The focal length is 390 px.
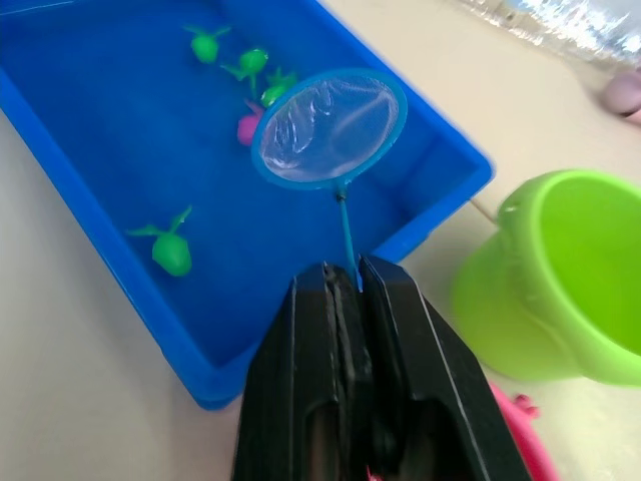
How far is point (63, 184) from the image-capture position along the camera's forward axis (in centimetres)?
15.6

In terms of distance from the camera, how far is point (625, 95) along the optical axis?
1.287ft

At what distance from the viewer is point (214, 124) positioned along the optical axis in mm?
257

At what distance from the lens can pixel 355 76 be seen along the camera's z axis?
0.617ft

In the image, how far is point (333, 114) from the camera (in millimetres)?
184

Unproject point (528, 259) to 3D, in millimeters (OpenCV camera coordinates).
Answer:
(86, 9, 161)

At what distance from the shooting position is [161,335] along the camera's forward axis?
13.6 cm

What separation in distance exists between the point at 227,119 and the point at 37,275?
0.143 meters

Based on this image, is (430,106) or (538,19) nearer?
(430,106)

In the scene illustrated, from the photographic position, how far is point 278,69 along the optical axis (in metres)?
0.285

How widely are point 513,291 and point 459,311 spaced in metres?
0.056

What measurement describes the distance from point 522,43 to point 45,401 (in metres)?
0.503

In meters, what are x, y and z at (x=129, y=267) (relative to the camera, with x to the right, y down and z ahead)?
(-0.071, 0.011, 0.146)

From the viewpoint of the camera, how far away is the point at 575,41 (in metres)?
0.431

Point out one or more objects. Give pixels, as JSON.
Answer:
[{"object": "pink fish", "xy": [249, 129]}]

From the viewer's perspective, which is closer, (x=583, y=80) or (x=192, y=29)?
(x=192, y=29)

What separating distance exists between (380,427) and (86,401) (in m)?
0.163
